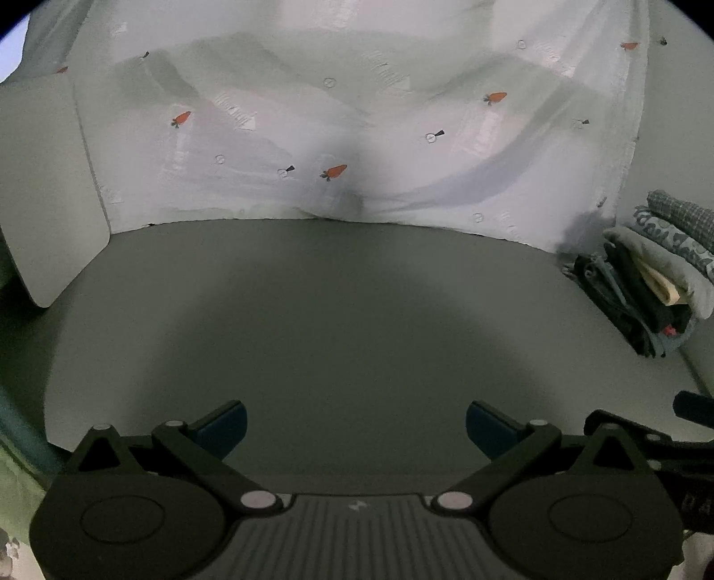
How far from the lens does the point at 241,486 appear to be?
66mm

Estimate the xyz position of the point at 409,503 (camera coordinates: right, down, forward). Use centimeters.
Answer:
(1.0, 3.5, 6.2)

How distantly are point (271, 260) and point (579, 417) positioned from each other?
679 mm

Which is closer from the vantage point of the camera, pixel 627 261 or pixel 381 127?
pixel 627 261

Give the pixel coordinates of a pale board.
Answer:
[45, 188]

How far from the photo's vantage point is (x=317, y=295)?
2.081ft

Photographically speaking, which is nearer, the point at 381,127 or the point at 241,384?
the point at 241,384

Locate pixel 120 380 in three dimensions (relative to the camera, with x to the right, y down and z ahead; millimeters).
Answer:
(-377, 78, 433)

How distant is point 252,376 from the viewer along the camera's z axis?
0.473 metres

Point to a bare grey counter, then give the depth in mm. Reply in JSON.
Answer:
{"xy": [339, 312], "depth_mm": 600}

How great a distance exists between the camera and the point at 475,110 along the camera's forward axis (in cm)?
69.6

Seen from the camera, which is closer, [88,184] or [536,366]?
[536,366]

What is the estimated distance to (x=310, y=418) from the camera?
0.428 metres

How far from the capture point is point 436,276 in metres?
0.723

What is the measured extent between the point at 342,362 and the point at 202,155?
0.734m

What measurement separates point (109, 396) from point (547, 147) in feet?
3.741

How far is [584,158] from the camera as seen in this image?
727 mm

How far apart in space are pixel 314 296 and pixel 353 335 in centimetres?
12.7

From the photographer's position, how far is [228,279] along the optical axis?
656 mm
